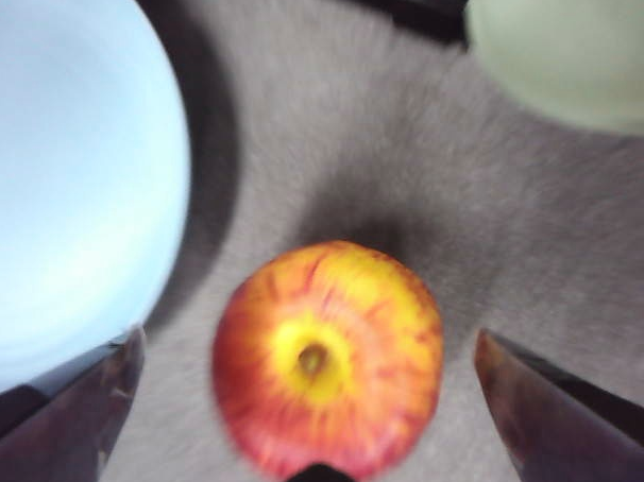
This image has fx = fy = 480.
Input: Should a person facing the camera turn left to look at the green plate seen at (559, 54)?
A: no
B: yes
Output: B
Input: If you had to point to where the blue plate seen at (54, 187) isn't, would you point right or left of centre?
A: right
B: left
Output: A
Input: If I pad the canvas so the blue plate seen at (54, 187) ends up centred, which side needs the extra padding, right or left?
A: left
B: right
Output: A
